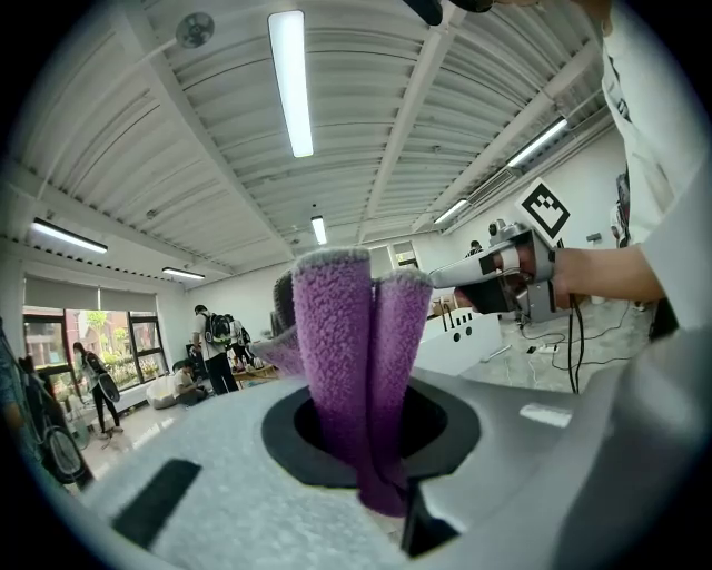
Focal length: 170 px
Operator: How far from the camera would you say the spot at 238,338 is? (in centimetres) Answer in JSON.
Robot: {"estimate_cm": 317}
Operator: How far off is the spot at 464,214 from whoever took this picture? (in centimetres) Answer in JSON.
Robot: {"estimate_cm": 415}
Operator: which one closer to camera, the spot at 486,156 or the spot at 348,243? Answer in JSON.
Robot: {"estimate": "spot at 486,156"}
